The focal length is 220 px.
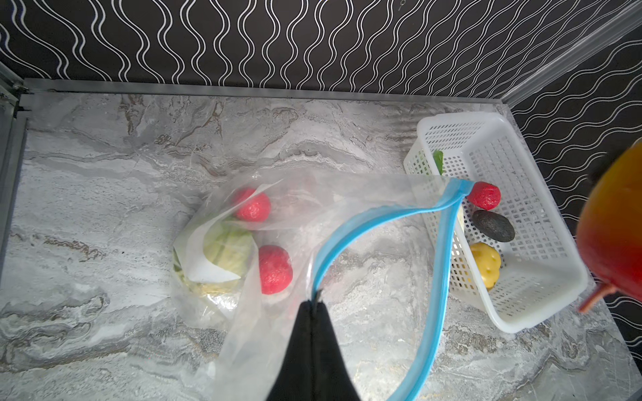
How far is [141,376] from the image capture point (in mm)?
279

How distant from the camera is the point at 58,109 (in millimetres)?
346

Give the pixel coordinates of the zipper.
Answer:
(350,222)

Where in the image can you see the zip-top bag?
(347, 194)

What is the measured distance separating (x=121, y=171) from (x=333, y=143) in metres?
0.365

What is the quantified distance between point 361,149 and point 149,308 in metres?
0.438

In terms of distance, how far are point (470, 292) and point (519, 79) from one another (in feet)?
2.183

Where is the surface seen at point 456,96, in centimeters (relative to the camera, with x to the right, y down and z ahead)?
(43.4, -26.0, 68.5)

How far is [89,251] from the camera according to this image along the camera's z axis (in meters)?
0.303

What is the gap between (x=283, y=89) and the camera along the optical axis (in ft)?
1.643

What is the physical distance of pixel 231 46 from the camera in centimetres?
40.0

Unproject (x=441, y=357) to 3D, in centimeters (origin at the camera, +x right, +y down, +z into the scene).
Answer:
(22.3, 27.9, 39.3)

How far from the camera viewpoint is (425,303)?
41.5 cm

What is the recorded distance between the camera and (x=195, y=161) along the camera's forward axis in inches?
14.94

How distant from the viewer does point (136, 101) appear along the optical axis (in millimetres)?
383

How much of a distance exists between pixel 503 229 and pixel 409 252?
0.681ft

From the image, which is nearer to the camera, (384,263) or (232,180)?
(232,180)

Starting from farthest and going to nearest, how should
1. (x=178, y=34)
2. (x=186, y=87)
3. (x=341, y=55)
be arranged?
(x=341, y=55) > (x=186, y=87) > (x=178, y=34)

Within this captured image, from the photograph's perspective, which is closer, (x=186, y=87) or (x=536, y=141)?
(x=186, y=87)
